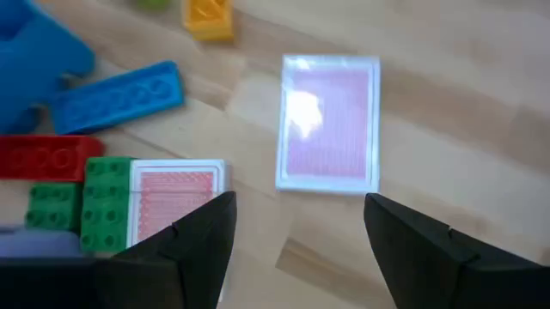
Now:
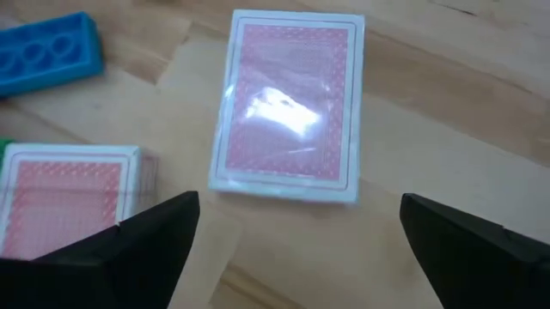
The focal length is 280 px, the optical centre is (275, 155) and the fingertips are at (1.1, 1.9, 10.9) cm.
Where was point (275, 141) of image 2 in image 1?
[319, 153]
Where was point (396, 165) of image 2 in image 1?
[405, 166]
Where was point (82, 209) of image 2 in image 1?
[189, 204]
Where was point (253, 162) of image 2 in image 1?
[305, 168]
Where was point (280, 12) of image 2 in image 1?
[317, 58]
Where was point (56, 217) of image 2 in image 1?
[171, 210]
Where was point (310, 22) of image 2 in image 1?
[340, 66]
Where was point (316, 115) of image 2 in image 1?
[348, 133]
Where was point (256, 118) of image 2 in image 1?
[305, 137]
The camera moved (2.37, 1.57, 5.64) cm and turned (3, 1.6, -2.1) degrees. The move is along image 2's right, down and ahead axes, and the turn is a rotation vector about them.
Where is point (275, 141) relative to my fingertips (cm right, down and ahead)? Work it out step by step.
In image 1: (319, 153)
Lens distortion: small
With the camera's turn undone = (319, 153) rotated by (-3, -1.6, 2.1) degrees = (311, 169)
Parallax in x = 311 - 275 = 36 px
Pixels from centre = 311 - 275 = 36 px
Depth = (focal length * move right - pixels from centre * move ahead) / parallax = (280 * 2.37 - 36 * 5.64) / 36 = (663.6 - 203.04) / 36 = 460.56 / 36 = 12.8 cm
Right of the camera = (x - centre x) * depth / focal length = (275 - 275) * 12.8 / 280 = 0.0 cm
Down from the camera = (y - centre y) * depth / focal length = (141 - 155) * 12.8 / 280 = -0.6 cm
Offset = (right, down, depth) - fingertips = (0.0, -0.6, 12.8) - (1.1, 1.9, 10.9) = (-1.1, -2.5, 1.9) cm
Would the fingertips close on that exact spot? no
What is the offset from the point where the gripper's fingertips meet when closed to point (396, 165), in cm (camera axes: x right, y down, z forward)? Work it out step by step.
In image 1: (405, 166)
Lens distortion: small
With the camera's turn undone = (405, 166) rotated by (-3, -1.6, 2.1) degrees = (395, 185)
Parallax in y = 185 - 165 = 20 px
Pixels from centre = 185 - 155 = 30 px
Depth = (focal length * move down - pixels from centre * move ahead) / parallax = (280 * 1.57 - 30 * 5.64) / 20 = (439.6 - 169.2) / 20 = 270.4 / 20 = 13.5 cm
Right of the camera = (x - centre x) * depth / focal length = (396 - 275) * 13.5 / 280 = 5.8 cm
Down from the camera = (y - centre y) * depth / focal length = (165 - 155) * 13.5 / 280 = 0.5 cm
Offset = (right, down, depth) - fingertips = (5.8, 0.5, 13.5) - (1.1, 1.9, 10.9) = (4.7, -1.4, 2.6) cm
Would the fingertips close on that exact spot? no
